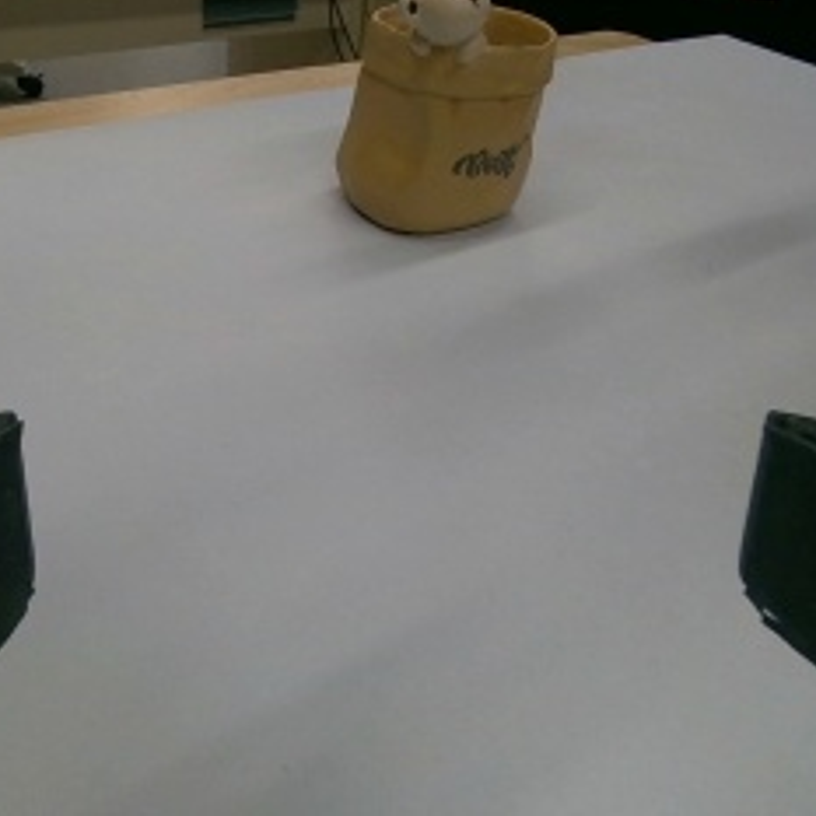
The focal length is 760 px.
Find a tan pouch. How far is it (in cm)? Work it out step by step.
Location: (439, 138)
Opposite edges: (355, 96), (532, 138)
Span in pixels = sqrt((532 - 355)^2 + (138 - 96)^2) = 182 px
Real span ≈ 7.6 cm
Depth = focal length * real span / span in pixels = 760 * 7.6 / 182 = 31.7 cm
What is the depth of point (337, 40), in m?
1.62
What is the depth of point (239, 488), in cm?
21.1
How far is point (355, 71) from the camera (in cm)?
56.3
